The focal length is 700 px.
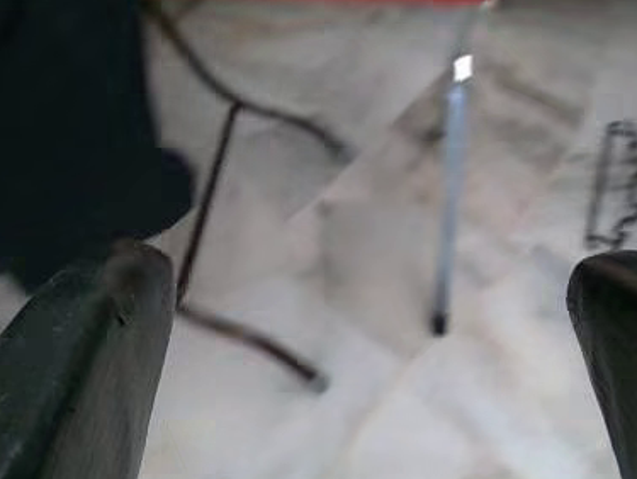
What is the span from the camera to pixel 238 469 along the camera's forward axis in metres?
0.867

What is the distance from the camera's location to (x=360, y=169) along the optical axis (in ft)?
3.983

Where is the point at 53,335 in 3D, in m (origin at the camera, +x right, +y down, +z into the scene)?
(-0.026, 0.010, 0.069)

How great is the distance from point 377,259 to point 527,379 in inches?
11.31

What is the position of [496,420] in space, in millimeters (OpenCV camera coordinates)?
(239, 241, 911)

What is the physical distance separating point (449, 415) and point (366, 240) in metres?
0.317

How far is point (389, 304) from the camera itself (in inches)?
40.31

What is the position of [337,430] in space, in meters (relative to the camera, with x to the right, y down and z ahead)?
(0.026, 0.249, 0.899)

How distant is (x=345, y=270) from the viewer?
1.063 m

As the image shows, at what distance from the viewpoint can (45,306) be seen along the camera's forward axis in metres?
0.074

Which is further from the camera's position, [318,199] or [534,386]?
[318,199]

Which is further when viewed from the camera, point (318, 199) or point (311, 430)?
point (318, 199)

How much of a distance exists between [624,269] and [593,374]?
0.062 feet

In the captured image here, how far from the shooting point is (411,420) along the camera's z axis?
2.985 feet

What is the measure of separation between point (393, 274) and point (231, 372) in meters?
0.290

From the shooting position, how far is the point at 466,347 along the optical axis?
979mm

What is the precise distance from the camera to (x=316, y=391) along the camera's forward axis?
0.932 metres

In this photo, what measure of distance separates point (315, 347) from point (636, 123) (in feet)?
2.638

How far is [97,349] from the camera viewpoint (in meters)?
0.069

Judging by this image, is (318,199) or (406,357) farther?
(318,199)

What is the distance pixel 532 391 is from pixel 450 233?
0.243 metres
